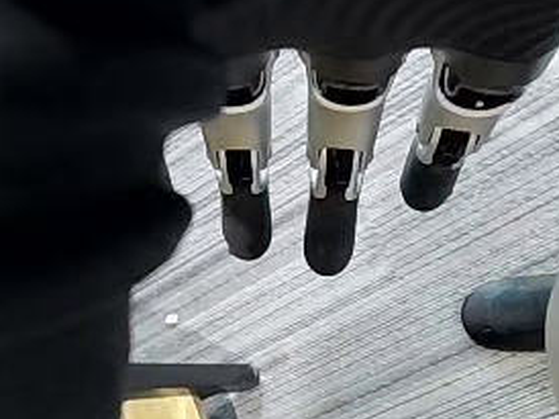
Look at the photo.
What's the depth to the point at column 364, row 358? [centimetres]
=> 59.3 cm.
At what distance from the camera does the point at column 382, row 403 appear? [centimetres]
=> 57.6 cm.
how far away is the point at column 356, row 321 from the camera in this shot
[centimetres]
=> 60.4 cm.
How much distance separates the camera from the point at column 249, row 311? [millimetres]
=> 655 mm.
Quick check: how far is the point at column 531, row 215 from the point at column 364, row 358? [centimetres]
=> 20.6 cm.
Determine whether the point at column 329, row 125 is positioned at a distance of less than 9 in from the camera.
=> Yes.
